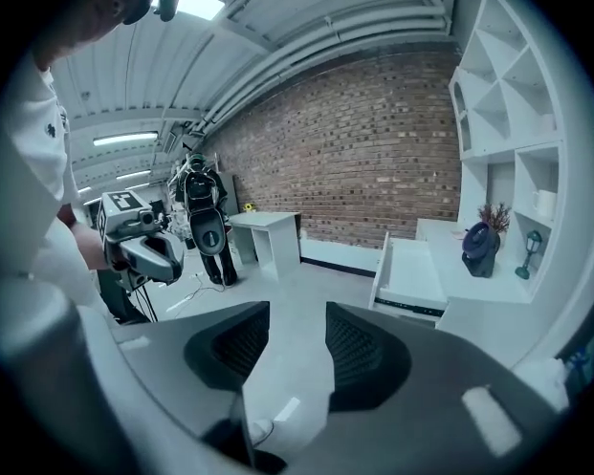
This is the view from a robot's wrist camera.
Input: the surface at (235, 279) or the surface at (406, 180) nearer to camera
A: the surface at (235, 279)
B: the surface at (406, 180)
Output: B
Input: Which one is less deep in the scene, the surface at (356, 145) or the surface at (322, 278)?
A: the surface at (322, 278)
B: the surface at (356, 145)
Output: B
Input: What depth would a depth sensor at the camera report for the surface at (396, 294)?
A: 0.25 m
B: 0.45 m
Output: B
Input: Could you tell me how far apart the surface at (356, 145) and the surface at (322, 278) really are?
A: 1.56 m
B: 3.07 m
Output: A
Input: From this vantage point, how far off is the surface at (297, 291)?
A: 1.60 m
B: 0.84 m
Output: A
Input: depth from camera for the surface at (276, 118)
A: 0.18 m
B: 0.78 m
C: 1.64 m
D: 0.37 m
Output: C
